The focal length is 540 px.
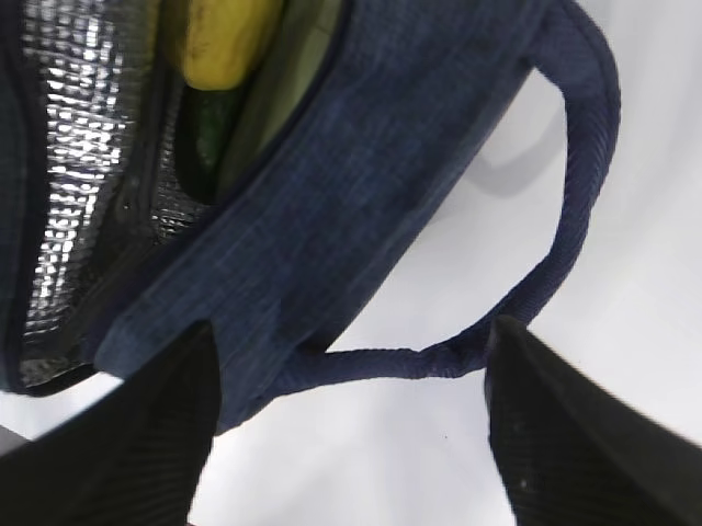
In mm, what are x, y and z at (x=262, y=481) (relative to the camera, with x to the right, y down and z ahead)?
(-58, 151, 344)

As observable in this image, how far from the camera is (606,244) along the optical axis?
240 millimetres

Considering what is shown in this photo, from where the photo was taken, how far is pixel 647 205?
230 mm

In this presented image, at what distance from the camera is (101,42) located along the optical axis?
13.8cm

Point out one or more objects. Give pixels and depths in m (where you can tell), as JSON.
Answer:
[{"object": "yellow fruit", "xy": [225, 38], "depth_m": 0.169}, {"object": "dark green cucumber", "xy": [210, 133], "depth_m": 0.203}, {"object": "lunch box", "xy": [290, 88]}]

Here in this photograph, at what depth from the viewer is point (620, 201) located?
0.771 feet

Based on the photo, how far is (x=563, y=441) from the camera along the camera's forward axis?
0.08 m

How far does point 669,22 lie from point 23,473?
0.25m

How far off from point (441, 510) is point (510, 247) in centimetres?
15.5

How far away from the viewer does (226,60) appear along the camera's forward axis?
0.568 feet

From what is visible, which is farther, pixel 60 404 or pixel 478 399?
pixel 60 404

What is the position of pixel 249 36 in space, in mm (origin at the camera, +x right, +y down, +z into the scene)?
(-33, -66, 171)

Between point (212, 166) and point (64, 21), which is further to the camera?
point (212, 166)

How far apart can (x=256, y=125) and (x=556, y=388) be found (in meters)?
0.14

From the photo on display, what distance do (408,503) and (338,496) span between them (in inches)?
1.73

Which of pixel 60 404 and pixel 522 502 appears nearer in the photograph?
pixel 522 502

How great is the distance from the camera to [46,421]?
40.1 cm

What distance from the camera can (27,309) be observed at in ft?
0.54
